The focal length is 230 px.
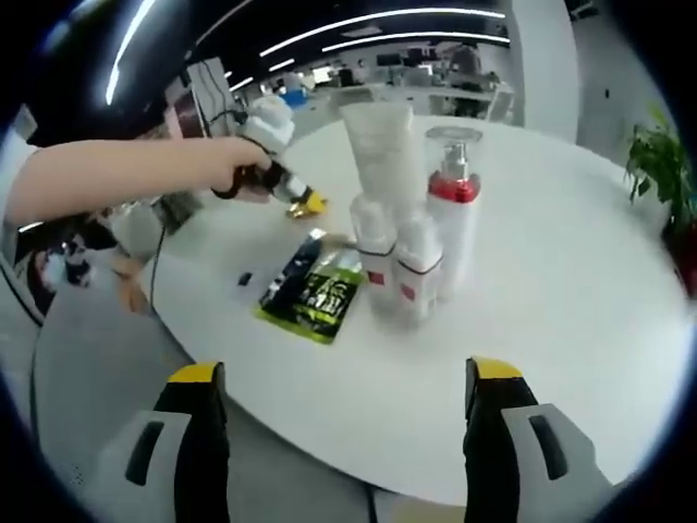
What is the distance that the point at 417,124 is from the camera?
74.7 cm

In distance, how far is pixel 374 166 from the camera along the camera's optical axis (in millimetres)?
182

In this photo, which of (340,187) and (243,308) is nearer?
(243,308)

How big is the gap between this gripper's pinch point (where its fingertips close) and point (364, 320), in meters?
0.11

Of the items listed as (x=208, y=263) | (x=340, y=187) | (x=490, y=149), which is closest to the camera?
(x=208, y=263)

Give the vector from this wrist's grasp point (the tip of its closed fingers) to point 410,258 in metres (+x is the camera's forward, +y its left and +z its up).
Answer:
(0.032, -0.035, 0.058)

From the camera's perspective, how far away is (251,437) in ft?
0.54

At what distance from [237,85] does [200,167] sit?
204.96 inches

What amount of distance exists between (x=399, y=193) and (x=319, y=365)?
0.579 feet

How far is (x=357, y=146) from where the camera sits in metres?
0.18

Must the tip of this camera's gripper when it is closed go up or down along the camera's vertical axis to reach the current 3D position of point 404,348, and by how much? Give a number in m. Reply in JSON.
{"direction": "down", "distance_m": 0.026}

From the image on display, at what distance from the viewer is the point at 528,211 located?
11.61 inches

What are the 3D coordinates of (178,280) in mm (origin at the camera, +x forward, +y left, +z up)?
(367, 328, -35)

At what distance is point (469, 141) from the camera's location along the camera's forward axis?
0.12m

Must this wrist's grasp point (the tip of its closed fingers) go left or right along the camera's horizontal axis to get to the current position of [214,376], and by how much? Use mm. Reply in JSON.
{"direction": "left", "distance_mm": 70}

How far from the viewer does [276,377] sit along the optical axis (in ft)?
0.68

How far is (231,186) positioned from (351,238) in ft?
0.59

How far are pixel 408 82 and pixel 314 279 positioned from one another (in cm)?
424.2

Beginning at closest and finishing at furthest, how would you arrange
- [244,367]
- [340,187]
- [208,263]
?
[244,367] → [208,263] → [340,187]

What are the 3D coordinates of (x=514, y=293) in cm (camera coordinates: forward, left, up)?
(21.0, -19.3, -3.5)

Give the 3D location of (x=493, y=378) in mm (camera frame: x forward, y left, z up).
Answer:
(75, -64, -50)

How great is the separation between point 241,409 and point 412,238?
23.0cm

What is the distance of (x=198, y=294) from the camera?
0.32 meters

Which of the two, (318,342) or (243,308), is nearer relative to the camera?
(318,342)

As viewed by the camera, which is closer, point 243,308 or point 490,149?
point 243,308

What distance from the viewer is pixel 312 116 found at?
91.33 inches

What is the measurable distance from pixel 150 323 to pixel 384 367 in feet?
1.34
